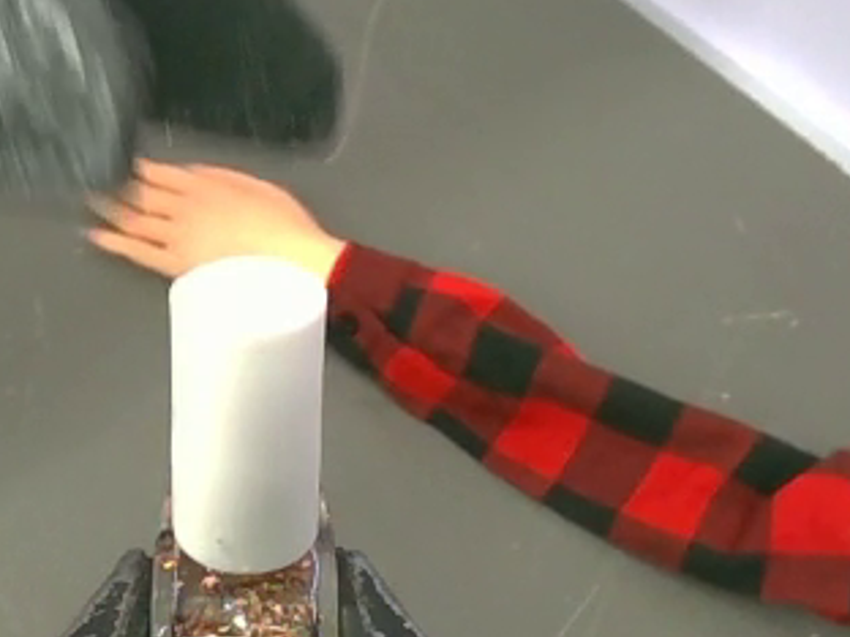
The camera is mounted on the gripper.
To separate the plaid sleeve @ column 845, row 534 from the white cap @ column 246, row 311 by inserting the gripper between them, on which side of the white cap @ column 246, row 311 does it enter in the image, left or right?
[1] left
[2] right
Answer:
[2] right
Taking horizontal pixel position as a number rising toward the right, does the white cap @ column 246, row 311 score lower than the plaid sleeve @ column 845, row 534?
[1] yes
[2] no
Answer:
[1] yes
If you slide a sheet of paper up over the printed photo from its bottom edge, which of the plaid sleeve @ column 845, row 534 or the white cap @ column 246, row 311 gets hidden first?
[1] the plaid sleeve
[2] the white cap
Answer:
[1] the plaid sleeve
